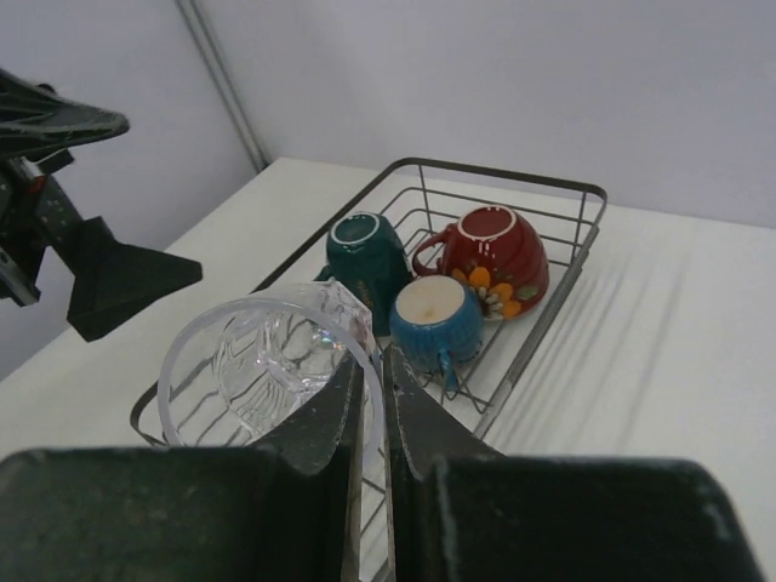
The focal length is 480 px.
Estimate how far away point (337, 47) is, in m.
0.66
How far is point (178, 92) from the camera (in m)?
0.78
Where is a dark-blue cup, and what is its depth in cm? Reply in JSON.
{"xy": [434, 314], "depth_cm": 41.1}
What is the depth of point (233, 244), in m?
0.73
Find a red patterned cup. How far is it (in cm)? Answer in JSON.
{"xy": [494, 251], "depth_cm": 43.9}
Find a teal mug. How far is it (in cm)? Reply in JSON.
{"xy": [365, 249], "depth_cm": 43.0}
